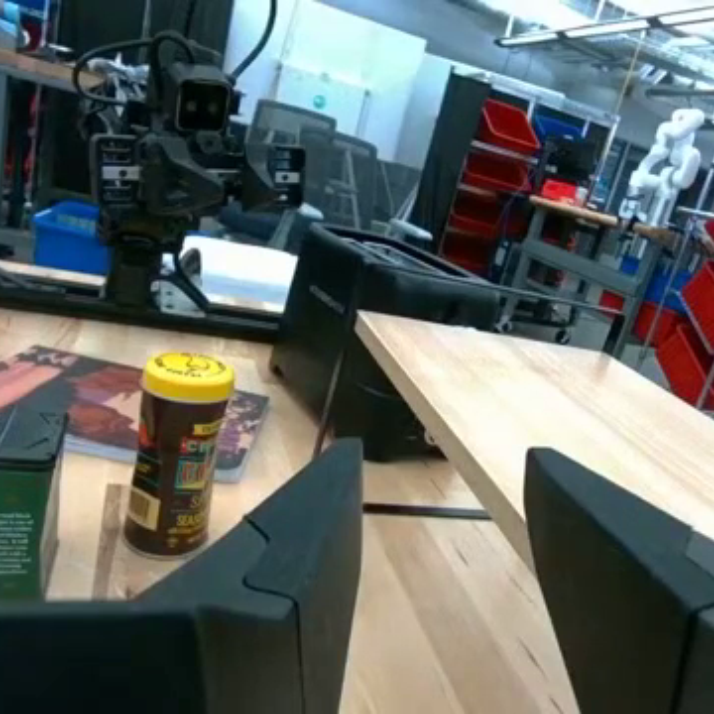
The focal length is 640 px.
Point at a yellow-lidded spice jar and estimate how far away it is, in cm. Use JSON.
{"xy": [189, 379], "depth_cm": 33.5}
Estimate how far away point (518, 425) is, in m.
0.291
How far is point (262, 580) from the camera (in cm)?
6.1
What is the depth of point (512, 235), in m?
4.518
